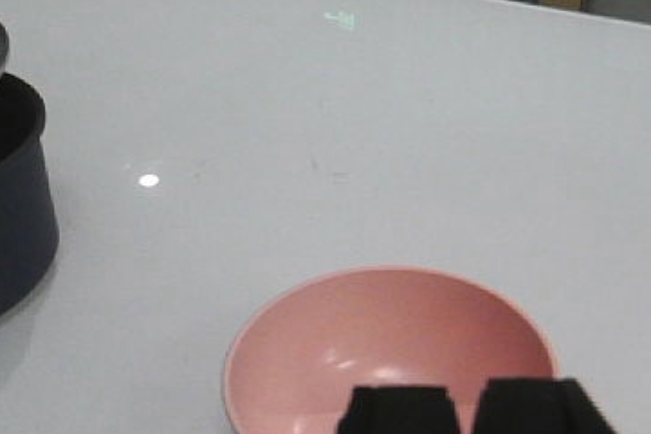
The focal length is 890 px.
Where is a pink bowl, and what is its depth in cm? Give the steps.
Pixel: (372, 326)
Opposite edges: (228, 408), (521, 315)
Size in pixels = √((521 - 228)² + (408 - 315)²) = 307 px
True size ≈ 13.4 cm
Depth = focal length × true size / size in pixels = 890 × 13.4 / 307 = 38.8 cm
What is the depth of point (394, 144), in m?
0.639
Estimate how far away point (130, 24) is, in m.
0.791
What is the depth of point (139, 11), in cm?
81.8
